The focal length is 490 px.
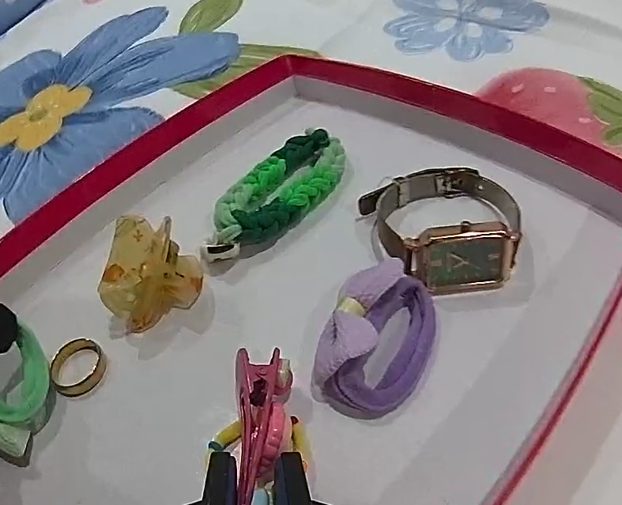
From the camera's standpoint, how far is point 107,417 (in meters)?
0.149

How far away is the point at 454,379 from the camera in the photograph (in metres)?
0.144

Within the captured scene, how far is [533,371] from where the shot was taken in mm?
141

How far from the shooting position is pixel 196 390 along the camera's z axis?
0.504 feet

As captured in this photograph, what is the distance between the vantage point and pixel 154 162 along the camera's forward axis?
0.775ft

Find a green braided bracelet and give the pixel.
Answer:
[280,190]

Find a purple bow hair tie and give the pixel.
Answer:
[378,348]

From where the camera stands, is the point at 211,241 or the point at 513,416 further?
the point at 211,241

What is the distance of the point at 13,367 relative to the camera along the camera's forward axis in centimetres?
16.6

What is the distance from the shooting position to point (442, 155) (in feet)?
0.728

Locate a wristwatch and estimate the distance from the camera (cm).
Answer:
(458, 242), 15.7 cm

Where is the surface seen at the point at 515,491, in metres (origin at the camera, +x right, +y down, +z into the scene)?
(0.059, 0.063, 0.114)

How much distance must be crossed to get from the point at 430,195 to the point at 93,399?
156mm

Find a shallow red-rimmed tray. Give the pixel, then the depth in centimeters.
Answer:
[516,359], 14.5 centimeters

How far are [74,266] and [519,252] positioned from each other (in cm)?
18.9

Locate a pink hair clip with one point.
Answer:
(260, 400)

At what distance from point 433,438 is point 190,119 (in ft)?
0.636

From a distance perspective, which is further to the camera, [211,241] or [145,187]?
[145,187]

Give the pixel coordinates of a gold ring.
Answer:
(76,368)

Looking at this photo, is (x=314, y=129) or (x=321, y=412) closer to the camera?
(x=321, y=412)

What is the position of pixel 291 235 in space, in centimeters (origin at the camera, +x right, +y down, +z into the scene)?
(-0.8, -0.7, 19.9)

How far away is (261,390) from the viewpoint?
0.135m

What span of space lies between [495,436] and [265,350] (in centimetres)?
8.0
